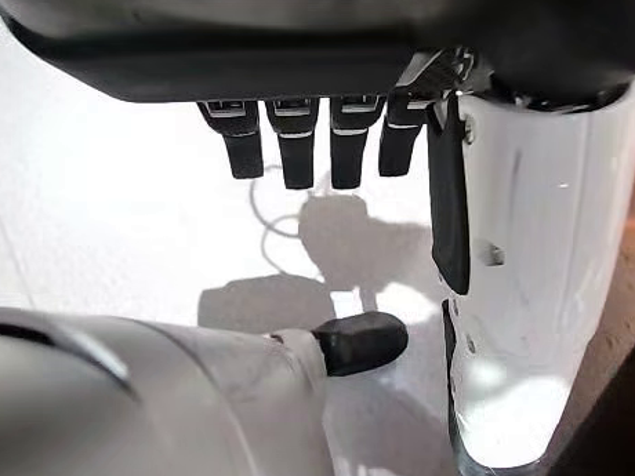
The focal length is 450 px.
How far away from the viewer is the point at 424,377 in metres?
0.517

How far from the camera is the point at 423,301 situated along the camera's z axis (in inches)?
20.87

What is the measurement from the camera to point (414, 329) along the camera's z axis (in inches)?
20.68

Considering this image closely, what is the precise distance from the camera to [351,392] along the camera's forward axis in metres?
0.517

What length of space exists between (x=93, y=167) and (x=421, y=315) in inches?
17.45

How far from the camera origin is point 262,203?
0.551 metres

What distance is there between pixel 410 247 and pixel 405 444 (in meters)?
0.221

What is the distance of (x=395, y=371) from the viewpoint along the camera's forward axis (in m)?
0.518

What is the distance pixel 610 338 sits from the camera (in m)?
0.522

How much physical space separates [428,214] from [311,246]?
14.9 cm

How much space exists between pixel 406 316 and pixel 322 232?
140mm

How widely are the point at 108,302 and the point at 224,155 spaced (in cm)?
22.4

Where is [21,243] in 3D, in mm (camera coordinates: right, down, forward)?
(-361, 6, 547)

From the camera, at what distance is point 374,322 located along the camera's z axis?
50.7 centimetres

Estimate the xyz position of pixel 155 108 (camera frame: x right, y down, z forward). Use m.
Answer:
(-0.210, -0.168, 0.573)

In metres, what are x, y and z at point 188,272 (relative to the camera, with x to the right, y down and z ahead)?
(-0.155, 0.041, 0.538)

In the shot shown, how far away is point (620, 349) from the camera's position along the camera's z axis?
1.704 ft

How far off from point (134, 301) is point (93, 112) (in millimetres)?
252
